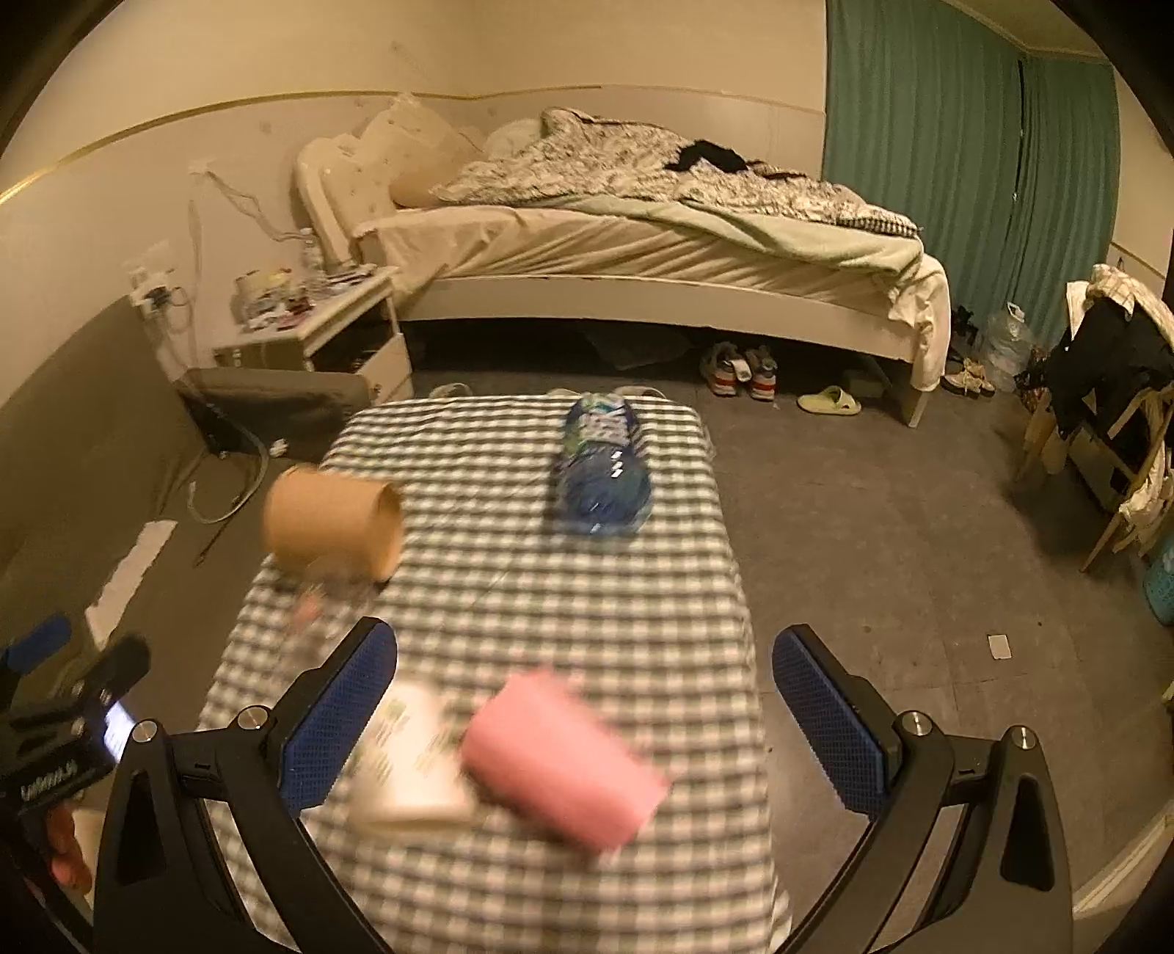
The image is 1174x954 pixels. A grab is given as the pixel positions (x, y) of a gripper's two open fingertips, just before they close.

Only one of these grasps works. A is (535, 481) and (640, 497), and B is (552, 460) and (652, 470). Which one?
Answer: B

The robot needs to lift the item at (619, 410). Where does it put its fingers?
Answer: [[550, 456], [652, 456]]

